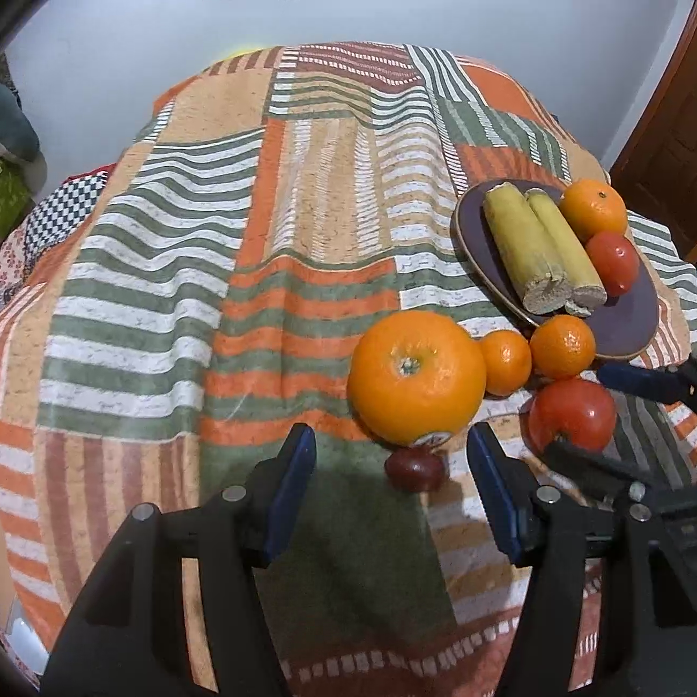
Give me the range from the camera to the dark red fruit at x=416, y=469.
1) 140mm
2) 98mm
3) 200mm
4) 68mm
1
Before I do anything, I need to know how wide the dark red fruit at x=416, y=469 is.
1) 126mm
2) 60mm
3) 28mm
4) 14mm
3
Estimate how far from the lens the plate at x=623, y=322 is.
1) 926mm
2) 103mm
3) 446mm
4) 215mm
4
